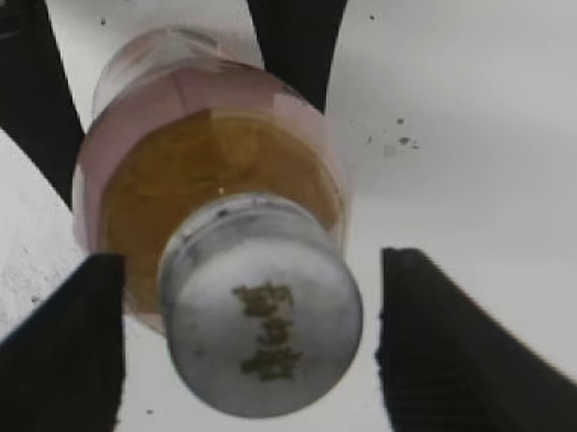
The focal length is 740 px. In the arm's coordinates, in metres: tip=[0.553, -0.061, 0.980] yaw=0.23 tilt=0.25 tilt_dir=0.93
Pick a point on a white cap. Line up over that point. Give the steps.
White cap: at (262, 307)
Where the gripper would land: (258, 308)
Error right in the image ≈ -0.003 m
Error up in the image ≈ 0.007 m
Image right, in the arm's axes = (cos(yaw), sin(yaw)) = (cos(0.23), sin(0.23)) = (0.974, 0.228)
Image up, in the arm's axes = (-sin(yaw), cos(yaw)) = (-0.228, 0.974)
Move = error right × image right + error up × image up = -0.003 × (0.974, 0.228) + 0.007 × (-0.228, 0.974) = (-0.005, 0.006) m
Goal = tip + move = (0.553, -0.061) + (-0.005, 0.006) = (0.548, -0.055) m
Distance to move = √((-0.005)² + 0.006²) = 0.008 m
Lined up already (within 0.02 m)? 0.008 < 0.02, so yes
